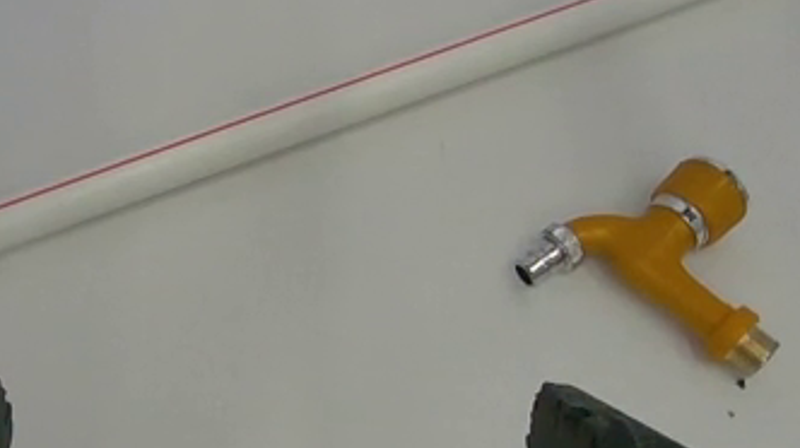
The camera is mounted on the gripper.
Question: Left/right offset of the orange tap with respect to the end effector, in centimeters? No need to be exact. Write numbers in words.
Answer: right by seventeen centimetres

Question: Tell me the along-axis distance from the gripper's tips to the orange tap. Use centimeters. No need to be exact. Write numbers in words.
Answer: twenty centimetres

